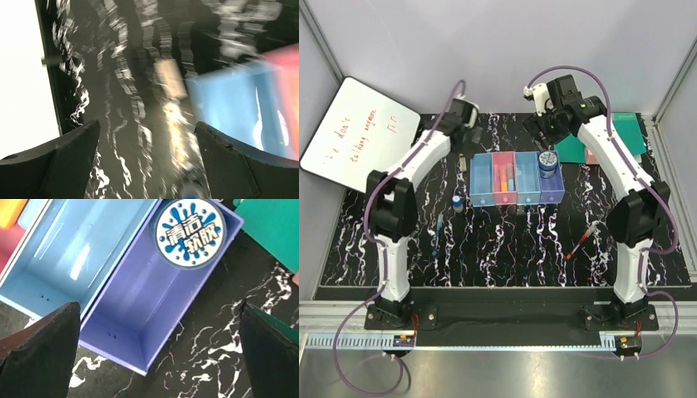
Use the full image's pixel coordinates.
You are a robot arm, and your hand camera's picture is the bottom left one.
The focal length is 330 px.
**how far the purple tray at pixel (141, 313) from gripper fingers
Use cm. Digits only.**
22.0

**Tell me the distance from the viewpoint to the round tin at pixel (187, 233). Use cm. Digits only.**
28.0

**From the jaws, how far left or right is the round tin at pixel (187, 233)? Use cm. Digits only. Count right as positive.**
2.5

